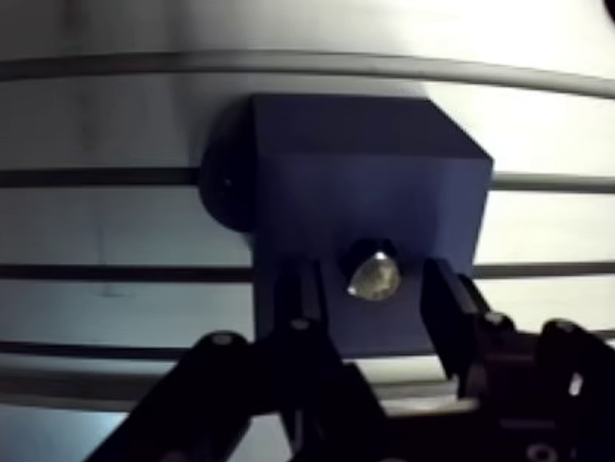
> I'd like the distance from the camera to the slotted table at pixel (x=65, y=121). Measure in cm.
22.0
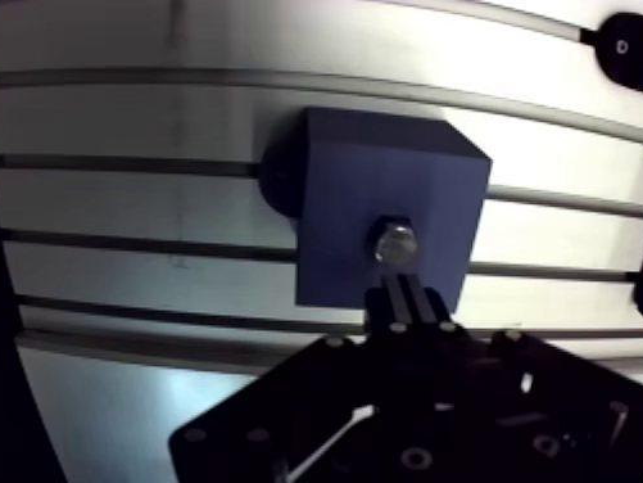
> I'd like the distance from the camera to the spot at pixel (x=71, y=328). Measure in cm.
30.6
